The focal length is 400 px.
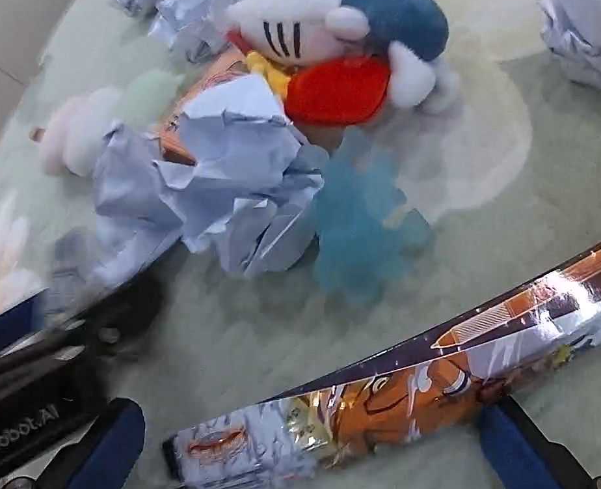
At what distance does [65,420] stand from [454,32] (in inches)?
7.95

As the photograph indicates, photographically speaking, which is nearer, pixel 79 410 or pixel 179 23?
pixel 79 410

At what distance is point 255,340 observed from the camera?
135mm

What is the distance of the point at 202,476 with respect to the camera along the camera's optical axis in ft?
0.354

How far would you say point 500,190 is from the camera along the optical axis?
0.120 meters

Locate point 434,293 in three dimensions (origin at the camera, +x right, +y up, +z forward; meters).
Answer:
(0.041, -0.014, 0.117)

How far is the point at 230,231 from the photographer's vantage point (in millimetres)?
111

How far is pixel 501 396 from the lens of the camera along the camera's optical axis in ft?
0.301

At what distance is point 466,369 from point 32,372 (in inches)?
4.50

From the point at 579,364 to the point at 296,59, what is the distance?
133mm

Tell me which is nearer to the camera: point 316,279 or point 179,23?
point 316,279

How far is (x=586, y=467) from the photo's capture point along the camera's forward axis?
0.079 meters

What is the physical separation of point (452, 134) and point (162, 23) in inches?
6.54

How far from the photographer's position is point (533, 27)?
0.135 m

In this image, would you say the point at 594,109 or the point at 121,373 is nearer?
the point at 594,109

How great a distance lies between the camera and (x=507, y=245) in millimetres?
112

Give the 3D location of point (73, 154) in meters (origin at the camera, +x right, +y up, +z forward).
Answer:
(-0.126, 0.053, 0.195)

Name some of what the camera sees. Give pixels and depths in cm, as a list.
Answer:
- long glossy snack box (434, 385): 9.1 cm
- white cat plush (343, 38): 11.7 cm
